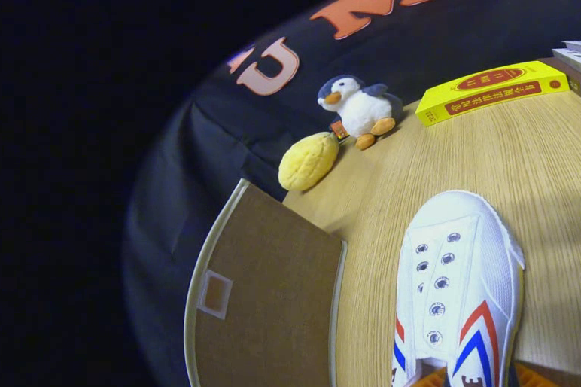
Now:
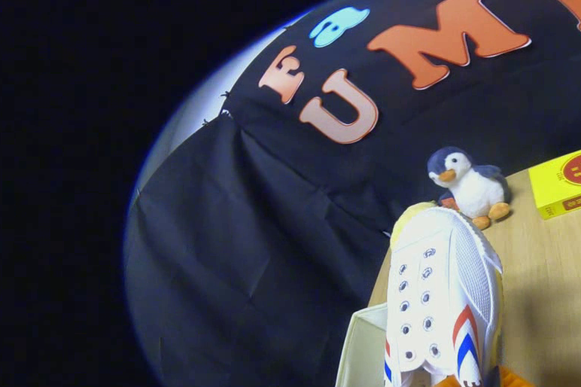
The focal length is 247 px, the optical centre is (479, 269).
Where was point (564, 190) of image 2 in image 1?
[451, 96]
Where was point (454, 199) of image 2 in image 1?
[341, 122]
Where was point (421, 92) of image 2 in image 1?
[339, 41]
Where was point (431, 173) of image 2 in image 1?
[319, 99]
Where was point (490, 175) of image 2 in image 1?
[376, 93]
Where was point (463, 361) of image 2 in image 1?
moved
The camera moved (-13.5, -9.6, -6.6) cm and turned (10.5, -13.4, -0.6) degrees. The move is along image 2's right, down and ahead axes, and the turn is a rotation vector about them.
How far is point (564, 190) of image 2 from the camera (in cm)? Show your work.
Same point in image 1: (451, 96)
Lens distortion: too large to triangulate
Estimated depth ≈ 45.2 cm
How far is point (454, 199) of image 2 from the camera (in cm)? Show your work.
Same point in image 1: (341, 122)
Lens distortion: too large to triangulate
Estimated depth ≈ 57.2 cm
